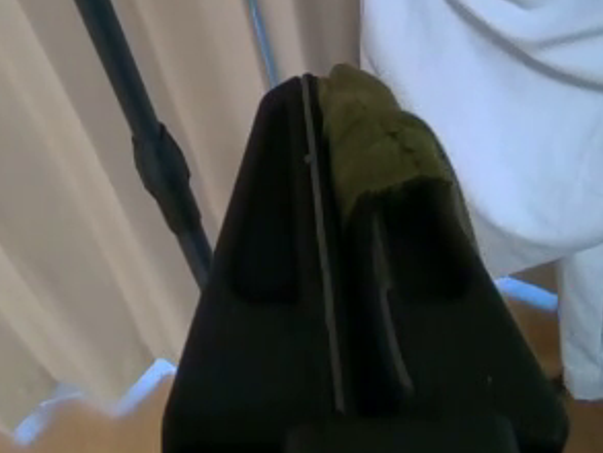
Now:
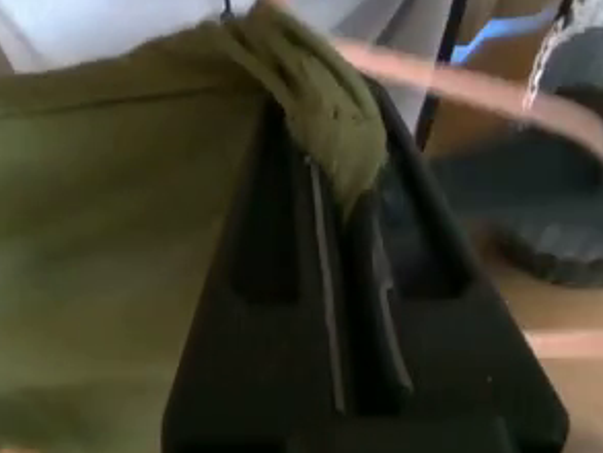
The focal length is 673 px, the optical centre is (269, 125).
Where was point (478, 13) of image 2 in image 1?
out of view
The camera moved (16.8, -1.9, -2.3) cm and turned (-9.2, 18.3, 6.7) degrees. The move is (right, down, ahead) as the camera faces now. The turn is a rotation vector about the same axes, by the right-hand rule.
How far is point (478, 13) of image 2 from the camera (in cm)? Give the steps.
In image 1: out of view, so can't triangulate
Depth ~ 126.5 cm
